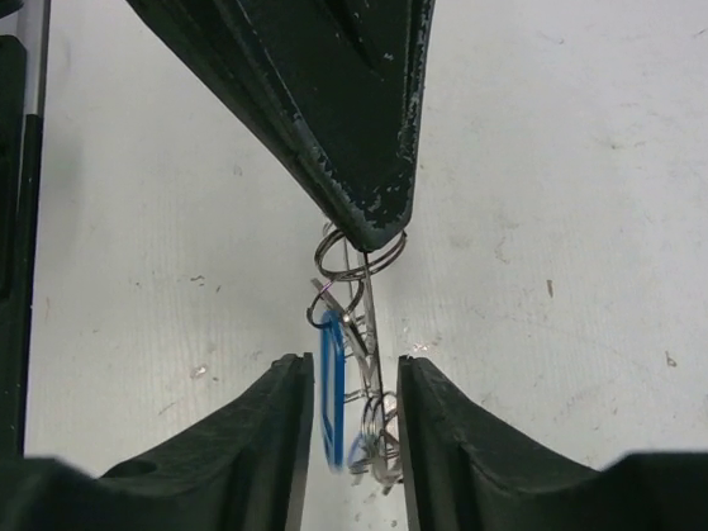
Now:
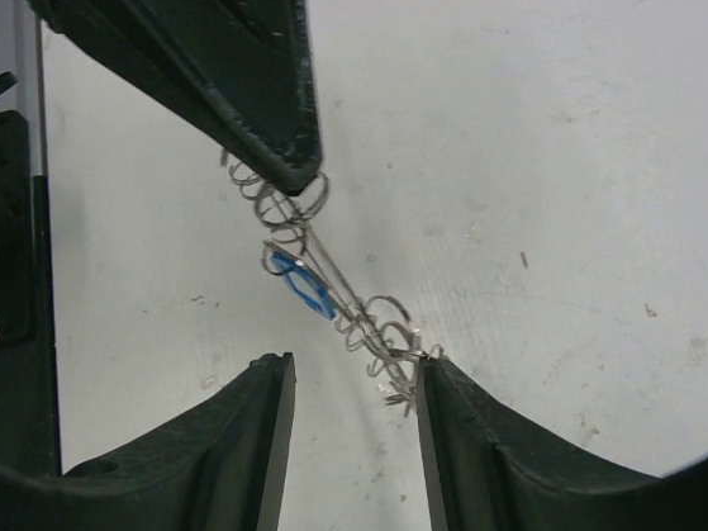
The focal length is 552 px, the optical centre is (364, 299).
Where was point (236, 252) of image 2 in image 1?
[245, 234]
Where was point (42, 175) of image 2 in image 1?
[37, 114]
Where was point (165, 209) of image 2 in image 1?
[172, 174]
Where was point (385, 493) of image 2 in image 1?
[376, 516]
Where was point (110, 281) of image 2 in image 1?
[102, 246]
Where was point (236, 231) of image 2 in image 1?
[247, 210]
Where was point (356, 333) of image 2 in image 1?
moved
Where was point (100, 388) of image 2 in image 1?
[77, 362]
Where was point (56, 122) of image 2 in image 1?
[59, 57]
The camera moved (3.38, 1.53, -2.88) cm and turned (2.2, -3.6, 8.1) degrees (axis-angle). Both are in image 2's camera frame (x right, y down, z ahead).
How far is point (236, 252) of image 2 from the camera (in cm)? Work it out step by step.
Same point in image 1: (245, 234)
Lens distortion: small
With the camera's turn undone = (245, 234) rotated by (-2.2, 3.6, -8.1) degrees = (275, 271)
Disparity in x = 275 - 236 = 39 px
Pixels from centre = 275 - 364 = -89 px
Depth = (focal length * move right - pixels from centre * move ahead) / disparity = (552 * 3.38 - (-89) * (-2.88)) / 39 = (1865.76 - 256.32) / 39 = 1609.44 / 39 = 41.3 cm
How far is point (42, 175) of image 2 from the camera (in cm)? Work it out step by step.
Same point in image 1: (37, 114)
Lens distortion: small
With the camera's turn undone = (37, 114) rotated by (-2.2, 3.6, -8.1) degrees = (65, 186)
Disparity in x = 65 - 42 = 23 px
Pixels from centre = 65 - 364 = -299 px
Depth = (focal length * move right - pixels from centre * move ahead) / disparity = (552 * 3.38 - (-299) * (-2.88)) / 23 = (1865.76 - 861.12) / 23 = 1004.64 / 23 = 43.7 cm
